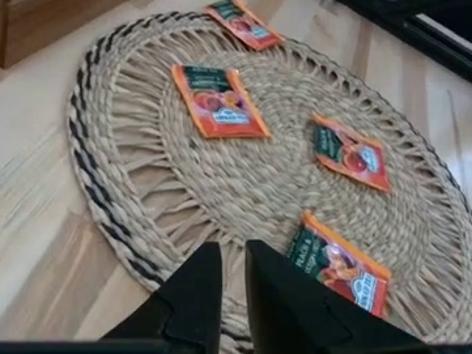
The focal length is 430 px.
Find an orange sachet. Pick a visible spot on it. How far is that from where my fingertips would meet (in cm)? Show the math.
Where the fingertips would meet: at (237, 261), depth: about 11.0 cm
Orange sachet: at (230, 13), depth: about 44.0 cm
Ahead = object depth - fingertip depth = 44.0 - 11.0 = 33.0 cm
Right of the fingertips: about 2.4 cm
Down from the fingertips: about -20.1 cm
Total distance = sqrt(ahead^2 + right^2 + down^2) = sqrt(33.0^2 + 2.4^2 + (-20.1)^2) = 38.7 cm
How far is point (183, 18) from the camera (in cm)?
41.2
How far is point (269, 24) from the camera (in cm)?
49.0
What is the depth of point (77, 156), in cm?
26.1
